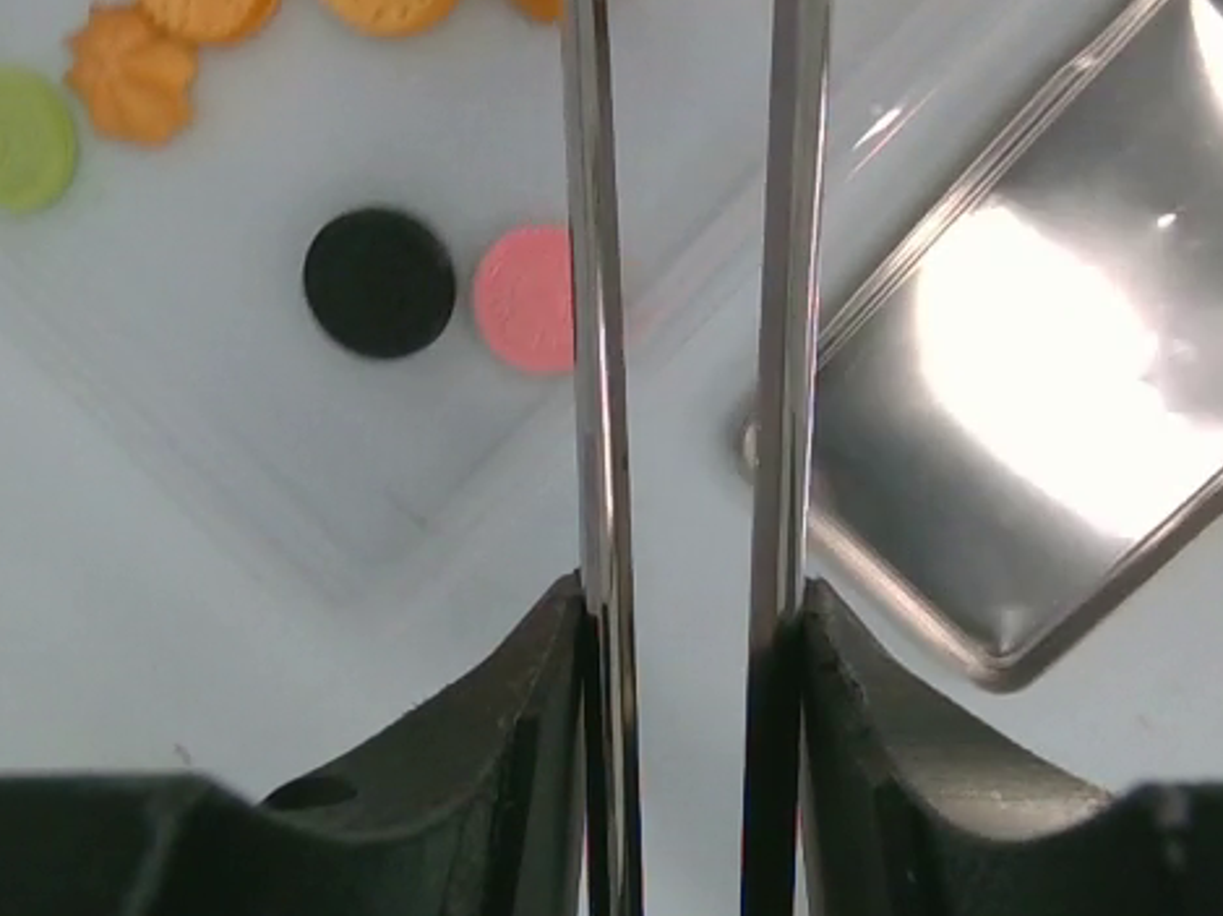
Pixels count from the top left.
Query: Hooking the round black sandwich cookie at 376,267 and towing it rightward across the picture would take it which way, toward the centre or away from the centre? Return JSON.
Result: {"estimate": "toward the centre"}
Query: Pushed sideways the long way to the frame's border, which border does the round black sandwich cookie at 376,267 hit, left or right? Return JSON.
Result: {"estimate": "right"}
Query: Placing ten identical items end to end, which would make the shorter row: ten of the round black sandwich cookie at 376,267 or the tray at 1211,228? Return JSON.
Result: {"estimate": "the round black sandwich cookie"}
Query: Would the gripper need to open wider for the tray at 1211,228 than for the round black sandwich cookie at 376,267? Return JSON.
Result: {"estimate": "yes"}
